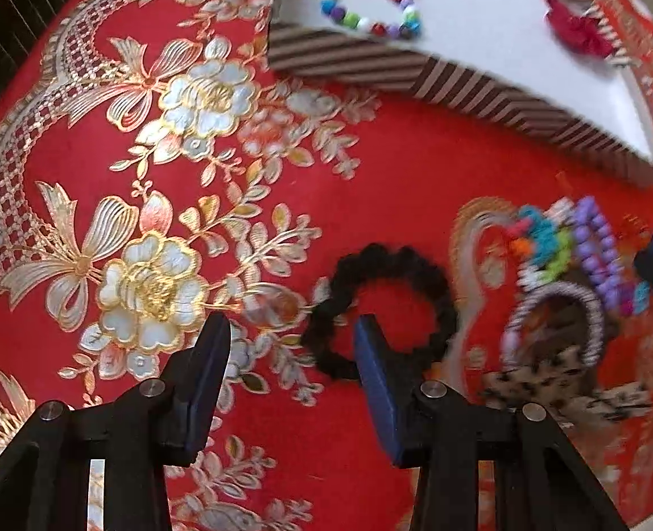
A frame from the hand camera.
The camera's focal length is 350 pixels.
[request] I need the depth offset of point 562,137 relative to point 7,243, please. Use centimetres. Leave out the unit.
[reply] 5.0
[request] I need the depth offset of point 537,64 relative to point 96,309, please. Use centimetres. Leave out the unit.
[reply] 7.6
[request] I need the depth offset of point 207,1 relative to point 509,85, please. Use centimetres. Leave out the unit.
[reply] 2.5
[request] Checking: how far is point 381,11 from my camera right now? Use centimetres. Leave out the unit.
[reply] 18.5
[request] Straight-line distance, point 207,1 to point 509,85? Use centimetres. Leave out the unit.
[reply] 18.9
